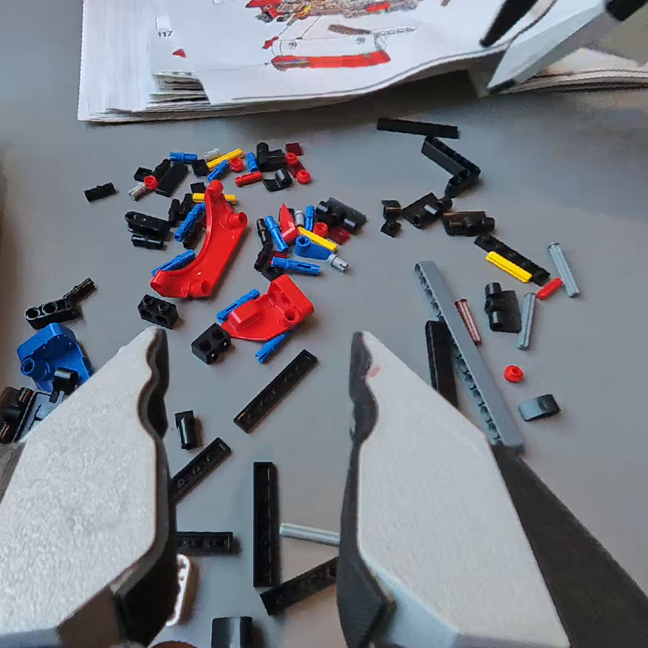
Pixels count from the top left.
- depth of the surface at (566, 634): 0.06 metres
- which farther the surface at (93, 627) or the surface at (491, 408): The surface at (491, 408)
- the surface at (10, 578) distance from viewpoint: 0.06 metres
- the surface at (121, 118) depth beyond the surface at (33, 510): 0.24 metres
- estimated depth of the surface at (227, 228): 0.27 metres
